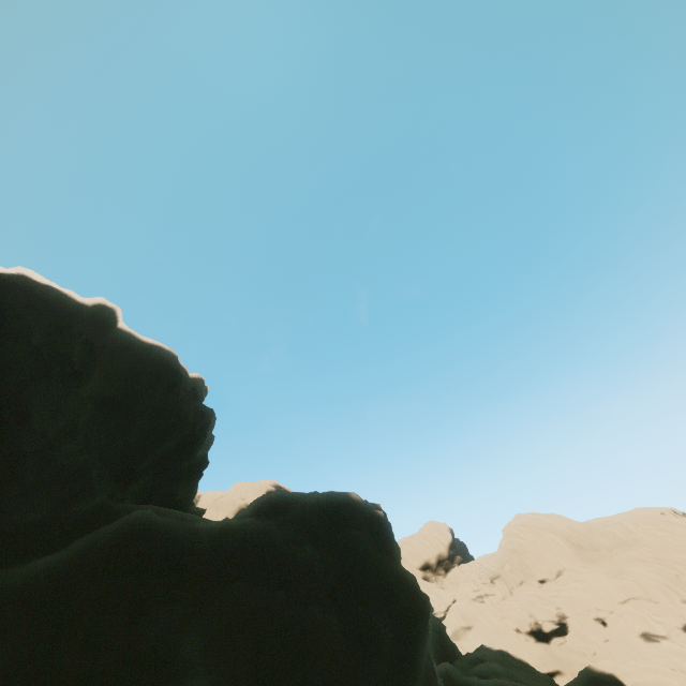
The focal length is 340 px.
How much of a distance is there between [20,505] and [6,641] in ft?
26.9

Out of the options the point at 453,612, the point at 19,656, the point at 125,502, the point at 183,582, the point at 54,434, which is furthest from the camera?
the point at 453,612

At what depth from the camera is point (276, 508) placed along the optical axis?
25.2m

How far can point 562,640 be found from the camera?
1917 inches

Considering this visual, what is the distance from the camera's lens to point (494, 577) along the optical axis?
62.0m

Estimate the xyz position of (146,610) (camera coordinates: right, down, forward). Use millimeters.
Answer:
(-9063, 12323, 15805)

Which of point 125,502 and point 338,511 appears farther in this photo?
point 125,502

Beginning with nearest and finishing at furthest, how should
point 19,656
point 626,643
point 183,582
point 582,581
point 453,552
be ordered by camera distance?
1. point 19,656
2. point 183,582
3. point 626,643
4. point 582,581
5. point 453,552

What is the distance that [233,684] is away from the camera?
1290 centimetres

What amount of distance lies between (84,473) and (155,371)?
40.8 feet

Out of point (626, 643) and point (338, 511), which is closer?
point (338, 511)

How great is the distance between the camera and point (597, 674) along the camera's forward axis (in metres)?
21.4

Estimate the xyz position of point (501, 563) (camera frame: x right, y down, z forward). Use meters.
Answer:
(29.82, 41.54, 64.69)

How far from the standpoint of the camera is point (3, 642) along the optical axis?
13734 mm

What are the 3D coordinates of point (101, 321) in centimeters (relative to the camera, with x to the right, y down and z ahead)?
(-2100, -191, 2980)

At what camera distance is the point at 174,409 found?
108 feet

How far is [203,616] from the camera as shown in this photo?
51.7ft

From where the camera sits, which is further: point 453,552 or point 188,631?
point 453,552

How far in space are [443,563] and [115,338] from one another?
78453mm

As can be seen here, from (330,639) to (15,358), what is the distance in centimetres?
2426

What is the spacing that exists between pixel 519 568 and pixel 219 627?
64.6m

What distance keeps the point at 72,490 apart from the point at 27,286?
15.5 meters

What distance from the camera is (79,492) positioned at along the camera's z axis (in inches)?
848
